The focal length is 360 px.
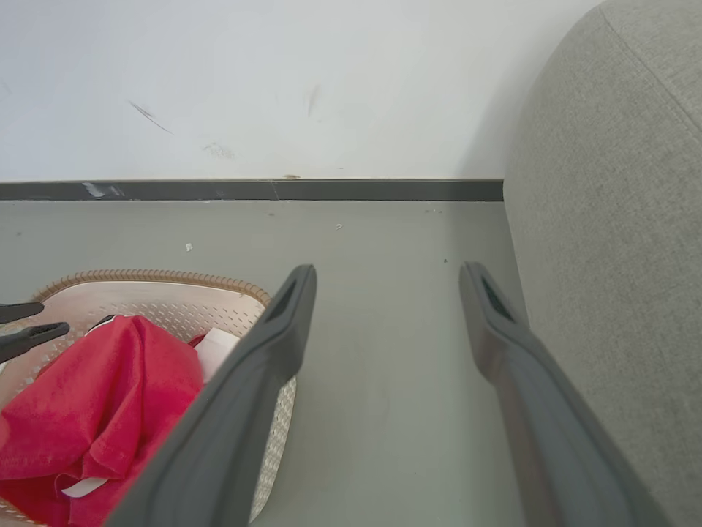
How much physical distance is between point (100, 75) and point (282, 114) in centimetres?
24.4

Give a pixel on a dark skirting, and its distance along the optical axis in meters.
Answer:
[375, 190], 0.587 meters

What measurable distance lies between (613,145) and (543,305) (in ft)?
0.430

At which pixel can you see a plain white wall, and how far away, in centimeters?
(191, 72), 46.7 centimeters

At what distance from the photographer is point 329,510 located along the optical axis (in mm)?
365

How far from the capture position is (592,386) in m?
0.212

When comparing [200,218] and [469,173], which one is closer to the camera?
[469,173]

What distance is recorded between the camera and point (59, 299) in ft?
1.247

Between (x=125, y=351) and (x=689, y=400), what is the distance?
40.3cm

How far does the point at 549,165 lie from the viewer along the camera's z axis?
0.929ft

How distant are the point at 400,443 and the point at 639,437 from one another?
0.262 meters

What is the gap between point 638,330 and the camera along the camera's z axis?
0.177 meters

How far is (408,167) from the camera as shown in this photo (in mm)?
547

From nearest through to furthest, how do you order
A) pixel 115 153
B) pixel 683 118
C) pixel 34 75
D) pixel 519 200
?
pixel 683 118
pixel 519 200
pixel 34 75
pixel 115 153

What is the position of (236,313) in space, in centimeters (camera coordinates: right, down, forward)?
(-12.0, 5.2, 39.1)

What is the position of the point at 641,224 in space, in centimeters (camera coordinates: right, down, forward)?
(15.1, -2.0, 18.1)

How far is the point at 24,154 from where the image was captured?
625mm

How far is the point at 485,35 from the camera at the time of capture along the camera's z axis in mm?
379

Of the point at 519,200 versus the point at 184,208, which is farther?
the point at 184,208
